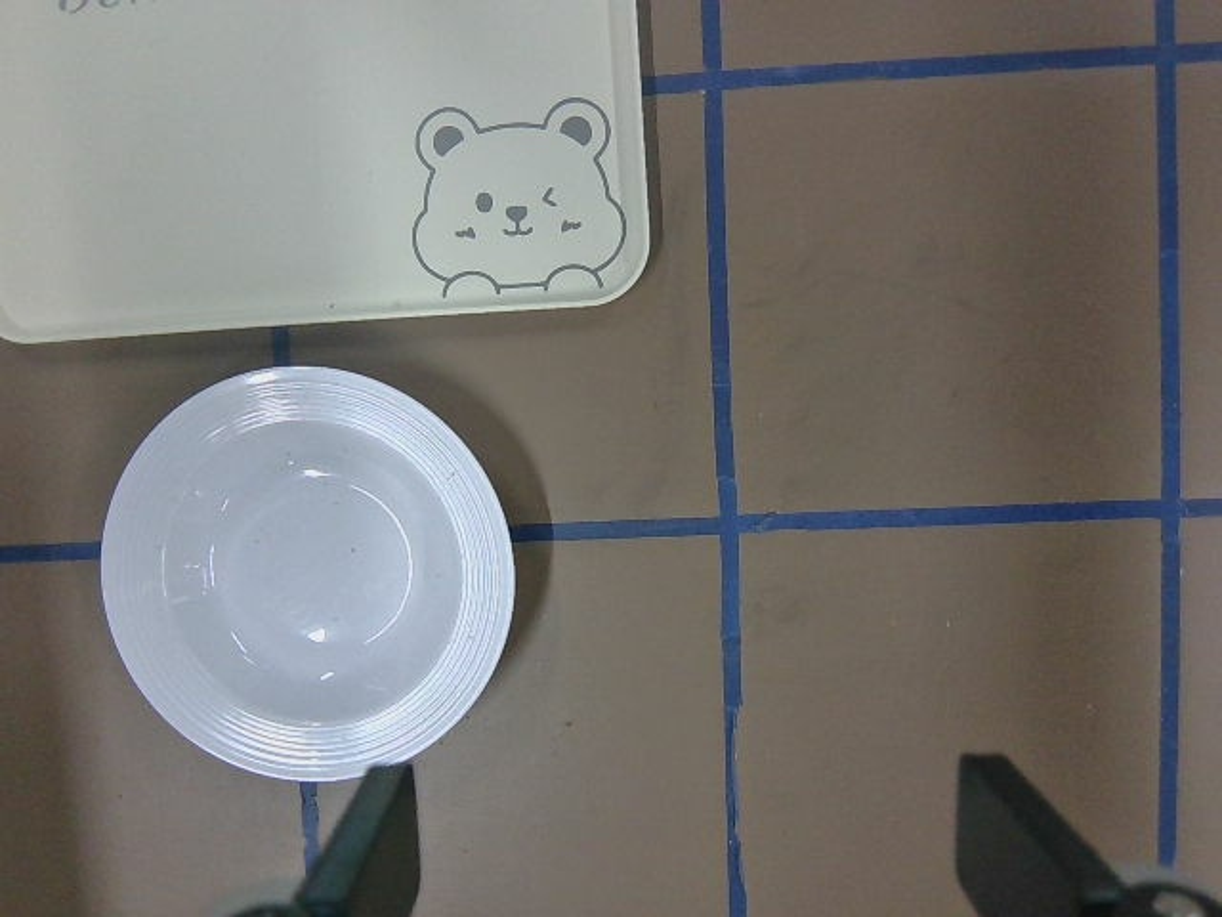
### To get to the plate @ column 308, row 554, what vertical direction in the photo does the tray @ column 222, row 163 need to move in?
down

### From this view, does the plate @ column 308, row 554 appear narrower than 10 cm?
no

